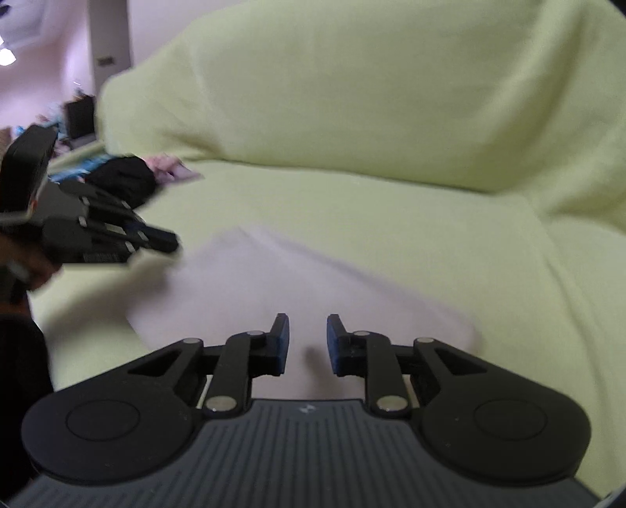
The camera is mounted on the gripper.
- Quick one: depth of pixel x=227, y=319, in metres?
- 0.242 m
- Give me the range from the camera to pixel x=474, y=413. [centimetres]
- 5.0 cm
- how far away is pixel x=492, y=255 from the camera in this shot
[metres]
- 0.284 m
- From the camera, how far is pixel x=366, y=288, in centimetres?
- 26.1 cm
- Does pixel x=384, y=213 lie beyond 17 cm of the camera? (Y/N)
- Y
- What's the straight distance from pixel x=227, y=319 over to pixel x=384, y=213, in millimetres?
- 258 mm
